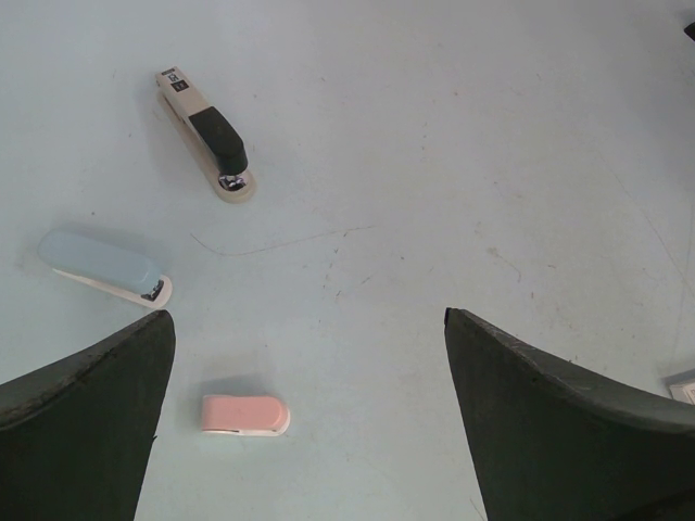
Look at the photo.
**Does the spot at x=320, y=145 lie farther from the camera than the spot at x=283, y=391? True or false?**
true

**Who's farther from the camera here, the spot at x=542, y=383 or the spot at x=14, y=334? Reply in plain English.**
Comparing how far the spot at x=542, y=383 and the spot at x=14, y=334 are from the camera, the farther is the spot at x=14, y=334.

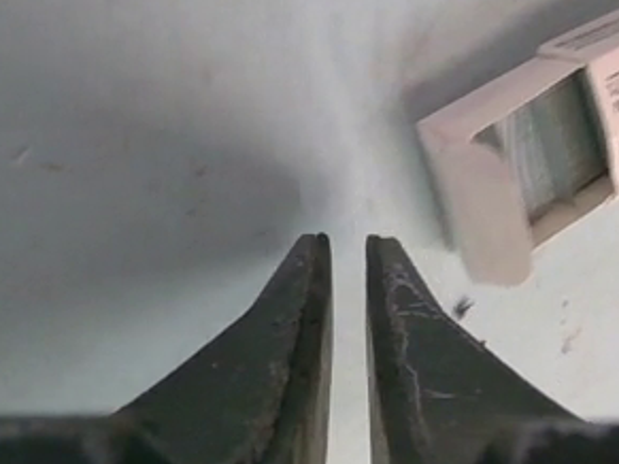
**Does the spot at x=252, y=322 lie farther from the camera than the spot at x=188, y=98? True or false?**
false

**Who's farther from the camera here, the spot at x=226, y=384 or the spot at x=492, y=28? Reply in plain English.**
Comparing how far the spot at x=226, y=384 and the spot at x=492, y=28 are from the camera, the farther is the spot at x=492, y=28.

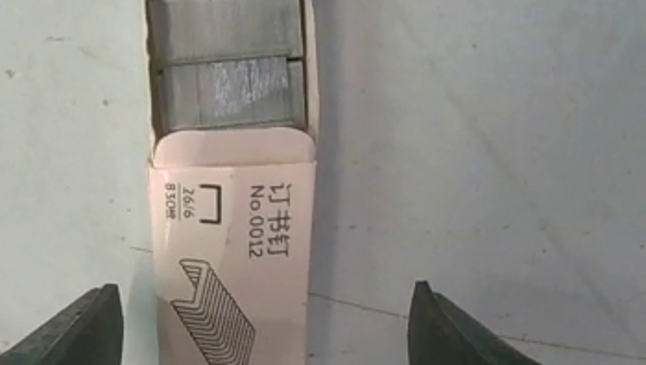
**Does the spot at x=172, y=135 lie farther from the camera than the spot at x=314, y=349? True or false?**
false

